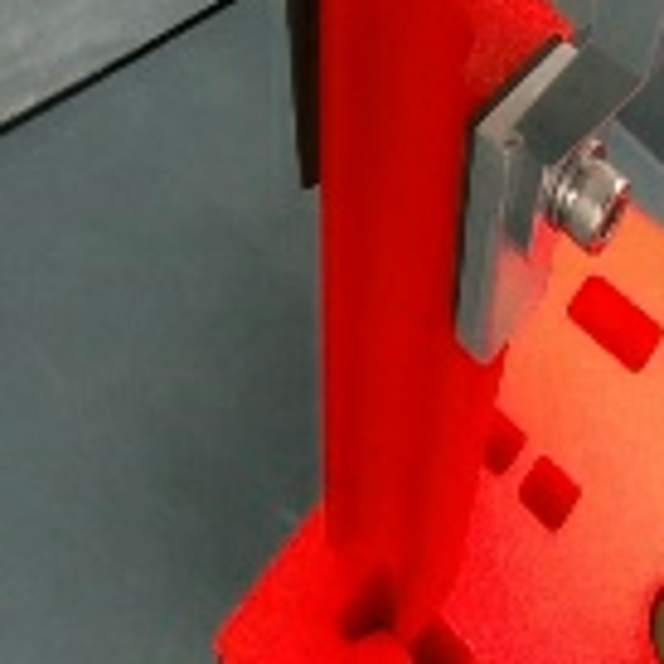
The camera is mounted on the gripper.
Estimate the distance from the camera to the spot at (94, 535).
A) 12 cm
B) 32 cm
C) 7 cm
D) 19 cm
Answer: B
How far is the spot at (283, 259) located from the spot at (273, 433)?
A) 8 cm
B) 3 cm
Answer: A
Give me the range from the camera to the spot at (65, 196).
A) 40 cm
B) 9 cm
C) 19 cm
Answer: A
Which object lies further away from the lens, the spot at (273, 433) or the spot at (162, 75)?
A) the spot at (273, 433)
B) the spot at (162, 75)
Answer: B
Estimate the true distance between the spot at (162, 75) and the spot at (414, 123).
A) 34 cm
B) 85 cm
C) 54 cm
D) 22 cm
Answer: A
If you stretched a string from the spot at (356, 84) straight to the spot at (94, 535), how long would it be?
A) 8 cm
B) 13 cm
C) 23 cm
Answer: C
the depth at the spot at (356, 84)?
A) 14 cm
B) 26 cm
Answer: A
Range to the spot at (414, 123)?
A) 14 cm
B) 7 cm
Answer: A
